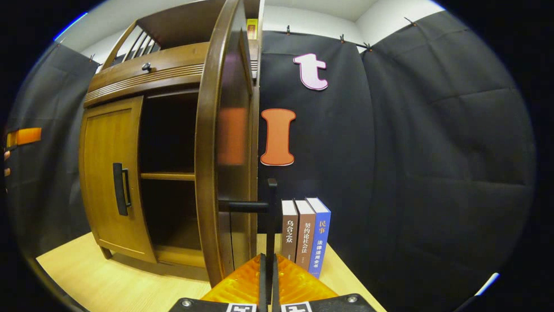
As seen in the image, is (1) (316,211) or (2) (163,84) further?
(1) (316,211)

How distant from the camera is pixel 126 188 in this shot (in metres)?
0.34

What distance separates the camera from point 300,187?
0.92m

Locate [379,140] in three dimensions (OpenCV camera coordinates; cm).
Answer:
(58.9, -11.0, 92.0)

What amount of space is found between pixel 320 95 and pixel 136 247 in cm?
113.0

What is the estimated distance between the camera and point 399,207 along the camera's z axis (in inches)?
28.95

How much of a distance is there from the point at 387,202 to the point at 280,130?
2.376 feet

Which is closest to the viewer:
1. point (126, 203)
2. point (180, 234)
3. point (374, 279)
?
point (126, 203)

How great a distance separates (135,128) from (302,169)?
767 millimetres

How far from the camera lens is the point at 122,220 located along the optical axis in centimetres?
33.9

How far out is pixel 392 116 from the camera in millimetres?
824

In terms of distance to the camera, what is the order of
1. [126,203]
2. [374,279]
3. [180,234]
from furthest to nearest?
[374,279] → [180,234] → [126,203]

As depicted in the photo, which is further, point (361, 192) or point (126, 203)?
point (361, 192)

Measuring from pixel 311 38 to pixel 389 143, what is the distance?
3.002 feet

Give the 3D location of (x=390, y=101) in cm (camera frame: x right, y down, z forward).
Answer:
(64.1, -36.2, 83.6)

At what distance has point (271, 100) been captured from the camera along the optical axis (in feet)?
3.00

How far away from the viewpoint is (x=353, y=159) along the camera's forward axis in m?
0.94

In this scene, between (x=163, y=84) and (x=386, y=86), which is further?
(x=386, y=86)

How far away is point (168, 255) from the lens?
1.376ft

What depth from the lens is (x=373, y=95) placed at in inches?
37.44

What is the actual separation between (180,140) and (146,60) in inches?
17.31

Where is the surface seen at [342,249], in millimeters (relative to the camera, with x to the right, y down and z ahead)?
(413, 633, 914)

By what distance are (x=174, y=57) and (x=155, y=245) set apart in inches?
26.38
